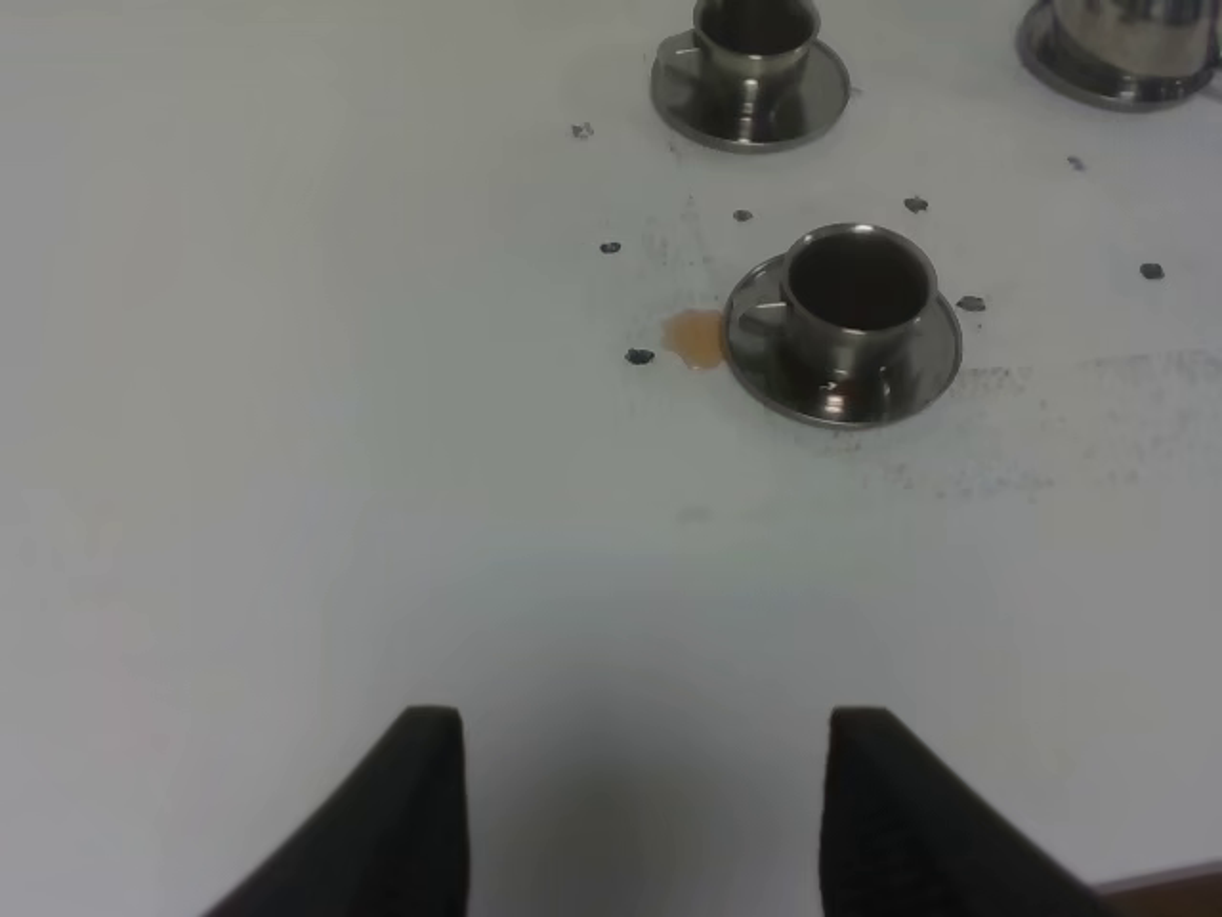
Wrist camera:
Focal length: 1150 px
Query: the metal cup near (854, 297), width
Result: Roughly 5.3 cm
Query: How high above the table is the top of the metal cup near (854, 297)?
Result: Roughly 4.7 cm
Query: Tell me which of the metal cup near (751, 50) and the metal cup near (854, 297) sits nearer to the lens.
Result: The metal cup near (854, 297)
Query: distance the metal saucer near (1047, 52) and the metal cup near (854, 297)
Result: Roughly 23.2 cm
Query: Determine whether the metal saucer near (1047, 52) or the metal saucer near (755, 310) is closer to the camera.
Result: The metal saucer near (755, 310)
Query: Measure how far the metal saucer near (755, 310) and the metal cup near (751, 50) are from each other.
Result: Roughly 13.8 cm
